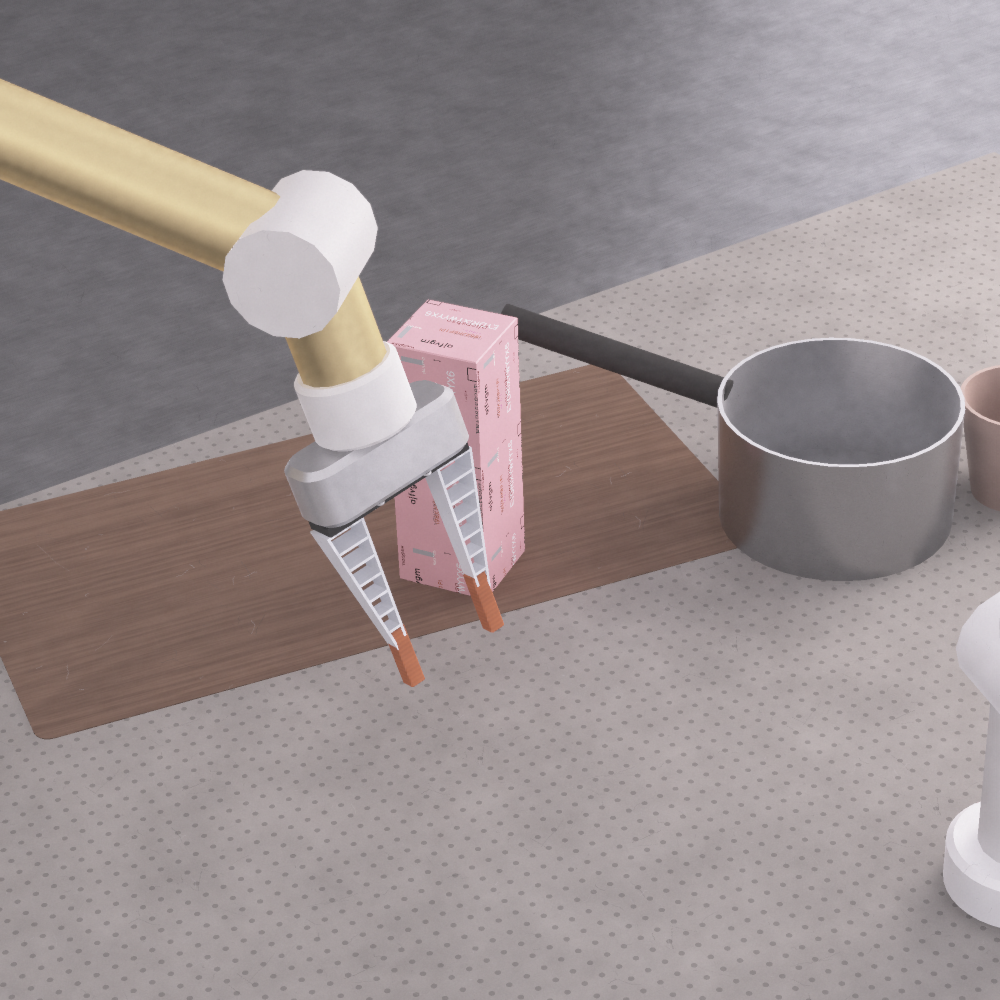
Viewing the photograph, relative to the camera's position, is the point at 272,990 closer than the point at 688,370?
Yes

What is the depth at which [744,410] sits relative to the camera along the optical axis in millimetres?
1837

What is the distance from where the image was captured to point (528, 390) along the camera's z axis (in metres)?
1.976

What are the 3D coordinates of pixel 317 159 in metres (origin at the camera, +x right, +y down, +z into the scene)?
(-0.264, -0.493, 3.707)

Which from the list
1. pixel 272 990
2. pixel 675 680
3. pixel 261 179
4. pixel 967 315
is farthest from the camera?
pixel 261 179

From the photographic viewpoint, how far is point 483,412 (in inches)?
65.88

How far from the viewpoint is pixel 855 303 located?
81.63 inches

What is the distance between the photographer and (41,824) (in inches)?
61.92

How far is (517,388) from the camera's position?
1719 mm

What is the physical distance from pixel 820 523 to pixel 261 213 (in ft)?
1.723

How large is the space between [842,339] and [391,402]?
526 millimetres

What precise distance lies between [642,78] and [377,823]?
2502mm

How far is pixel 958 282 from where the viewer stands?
6.879 ft

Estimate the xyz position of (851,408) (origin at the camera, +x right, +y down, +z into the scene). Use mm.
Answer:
(256, -67, 1866)

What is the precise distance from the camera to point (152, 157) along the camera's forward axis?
54.13 inches

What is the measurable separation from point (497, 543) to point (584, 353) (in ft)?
0.535

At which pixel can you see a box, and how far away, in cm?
(493, 427), 169.5 cm

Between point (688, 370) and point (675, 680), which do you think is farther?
point (688, 370)
